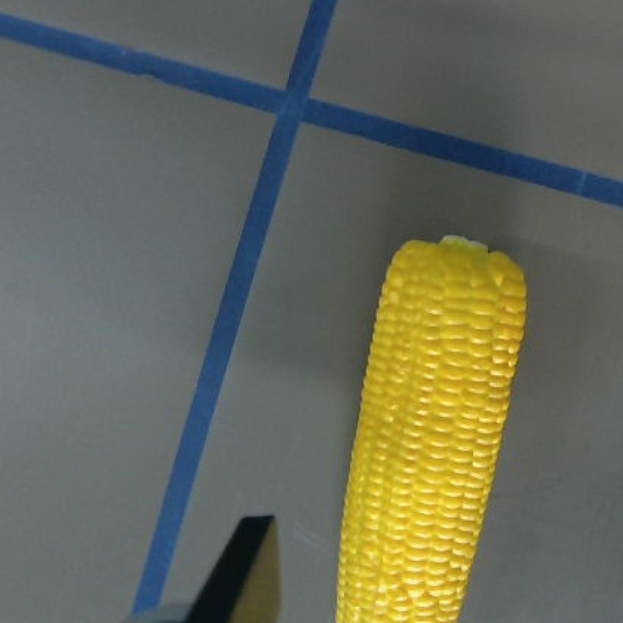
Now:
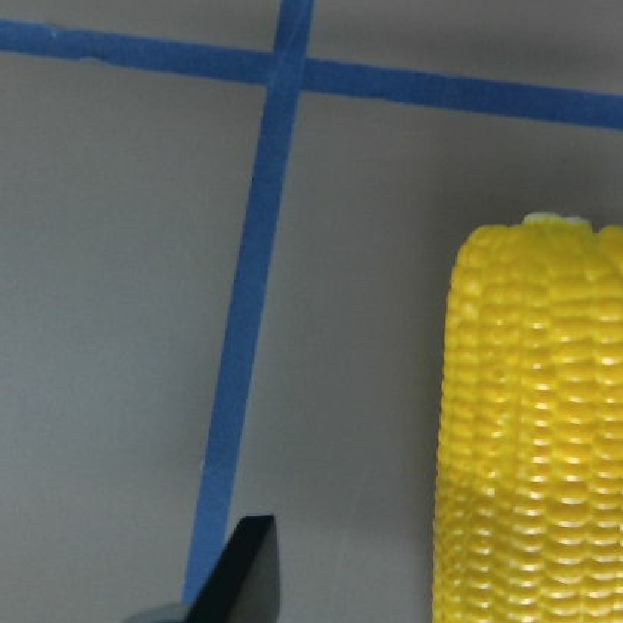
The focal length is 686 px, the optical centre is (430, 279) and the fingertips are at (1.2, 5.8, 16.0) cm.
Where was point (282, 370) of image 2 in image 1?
[262, 324]
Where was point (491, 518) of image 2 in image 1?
[388, 436]
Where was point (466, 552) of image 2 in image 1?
[370, 458]
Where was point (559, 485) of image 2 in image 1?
[435, 418]
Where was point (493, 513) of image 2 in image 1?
[390, 433]
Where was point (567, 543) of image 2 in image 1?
[435, 457]
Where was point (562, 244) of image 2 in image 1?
[459, 259]
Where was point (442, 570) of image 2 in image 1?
[354, 469]
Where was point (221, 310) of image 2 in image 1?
[223, 275]
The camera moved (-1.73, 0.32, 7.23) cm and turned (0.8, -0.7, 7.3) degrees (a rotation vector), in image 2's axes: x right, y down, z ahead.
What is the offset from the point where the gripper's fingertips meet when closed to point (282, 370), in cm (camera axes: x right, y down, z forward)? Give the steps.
Same point in image 1: (262, 324)
Lens distortion: small
Corrected for the turn = (262, 324) rotated by (-0.8, 0.7, -7.3) degrees = (278, 354)
Disparity in y = 354 - 370 = -16 px
Pixels from centre = 354 - 279 = 75 px
Depth = (focal length × move down - pixels from centre × move ahead) / disparity = (686 × 0.32 - 75 × 7.23) / (-16) = (219.52 - 542.25) / (-16) = -322.73 / (-16) = 20.2 cm
Right of the camera = (x - centre x) × depth / focal length = (282 - 430) × 20.2 / 686 = -4.4 cm
Down from the camera = (y - centre y) × depth / focal length = (370 - 279) × 20.2 / 686 = 2.7 cm
From the fingertips = (right, down, depth) - fingertips = (-4.4, 2.7, 20.2) - (1.2, 5.8, 16.0) = (-5.6, -3.1, 4.2) cm
Between the fingers? no
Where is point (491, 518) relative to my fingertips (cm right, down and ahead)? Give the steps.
Same point in image 1: (388, 436)
Lens distortion: small
Corrected for the turn = (388, 436) rotated by (-0.8, 0.7, -7.3) degrees = (417, 450)
Disparity in x = 417 - 491 = -74 px
Pixels from centre = 417 - 430 = -13 px
Depth = (focal length × move right - pixels from centre × move ahead) / disparity = (686 × (-1.73) - (-13) × 7.23) / (-74) = (-1186.78 - (-93.99)) / (-74) = -1092.79 / (-74) = 14.8 cm
Right of the camera = (x - centre x) × depth / focal length = (491 - 430) × 14.8 / 686 = 1.3 cm
Down from the camera = (y - centre y) × depth / focal length = (518 - 279) × 14.8 / 686 = 5.2 cm
From the fingertips = (right, down, depth) - fingertips = (1.3, 5.2, 14.8) - (1.2, 5.8, 16.0) = (0.1, -0.6, -1.2) cm
Between the fingers? yes
